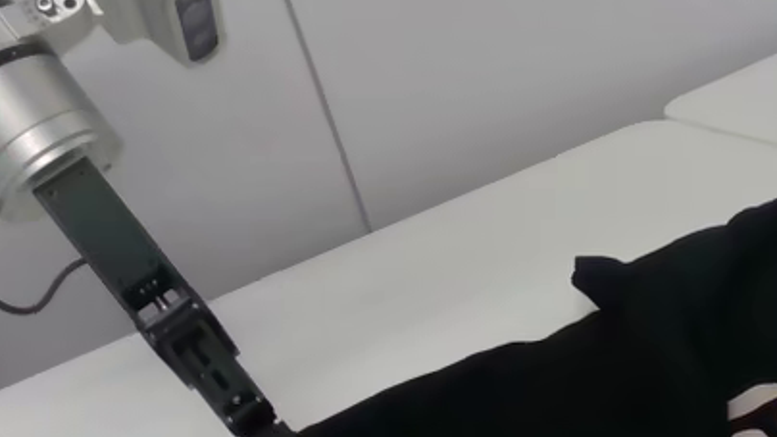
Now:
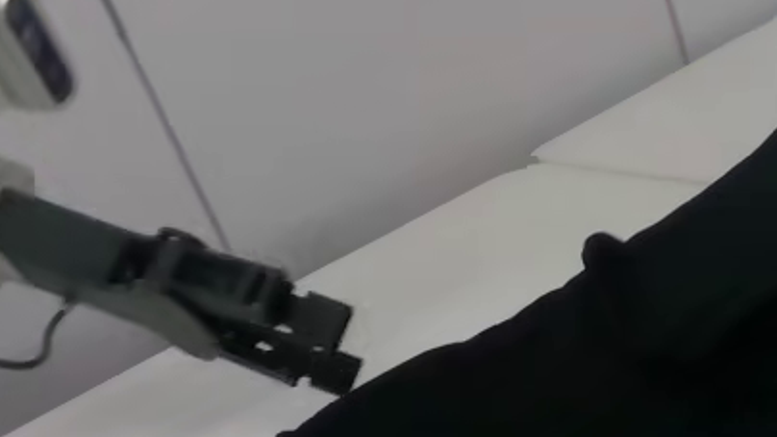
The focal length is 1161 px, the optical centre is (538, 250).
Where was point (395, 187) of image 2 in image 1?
[518, 129]
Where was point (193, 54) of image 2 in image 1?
out of view
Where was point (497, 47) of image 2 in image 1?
out of view
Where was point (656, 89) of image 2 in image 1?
out of view
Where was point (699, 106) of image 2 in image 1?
out of view
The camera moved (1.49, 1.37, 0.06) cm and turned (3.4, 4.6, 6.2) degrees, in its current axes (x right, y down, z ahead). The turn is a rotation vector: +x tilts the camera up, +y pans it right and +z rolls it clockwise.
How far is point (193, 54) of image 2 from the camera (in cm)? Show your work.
Same point in image 1: out of view, so can't triangulate
Estimated depth ≈ 77.1 cm
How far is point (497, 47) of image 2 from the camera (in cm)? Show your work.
Same point in image 1: out of view, so can't triangulate
Estimated depth ≈ 87.6 cm
